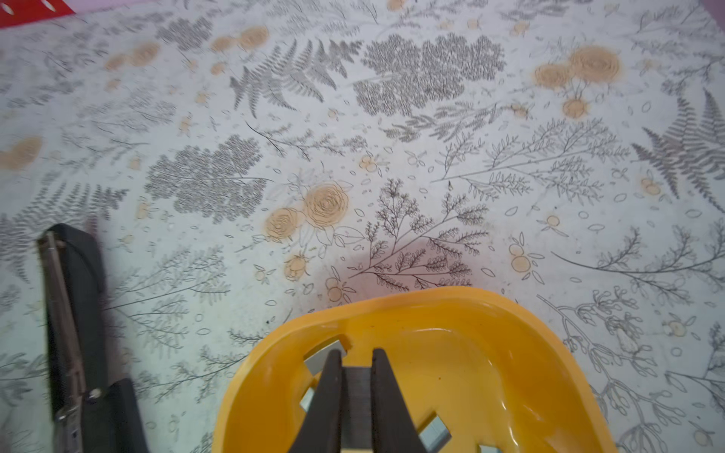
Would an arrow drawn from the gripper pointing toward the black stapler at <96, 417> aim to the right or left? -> left
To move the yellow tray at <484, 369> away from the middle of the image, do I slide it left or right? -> right
